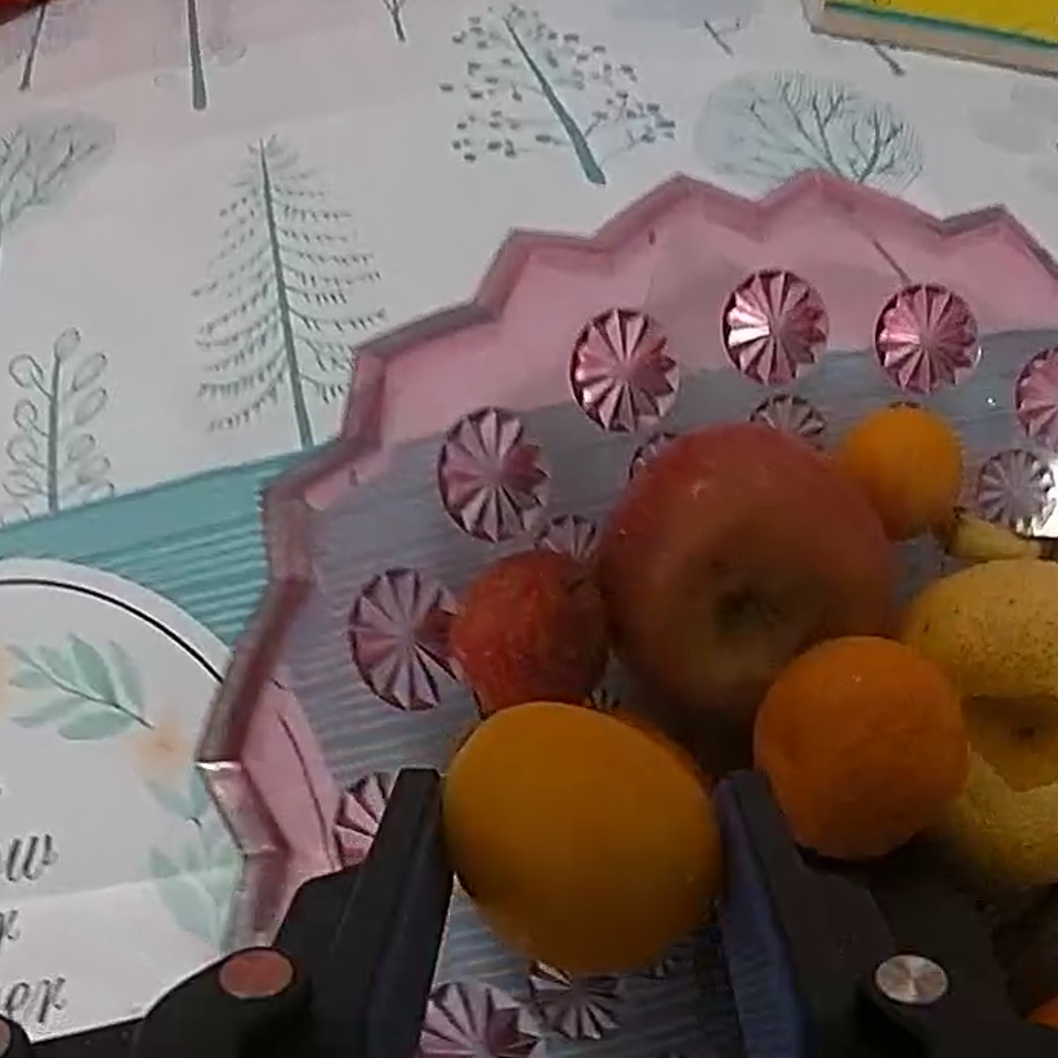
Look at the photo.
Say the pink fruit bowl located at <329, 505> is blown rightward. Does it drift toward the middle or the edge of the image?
the middle
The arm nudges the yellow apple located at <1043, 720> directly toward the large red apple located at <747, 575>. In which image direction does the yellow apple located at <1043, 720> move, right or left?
left
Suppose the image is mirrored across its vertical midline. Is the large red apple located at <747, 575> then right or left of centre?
left
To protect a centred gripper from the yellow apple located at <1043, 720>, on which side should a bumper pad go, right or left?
right
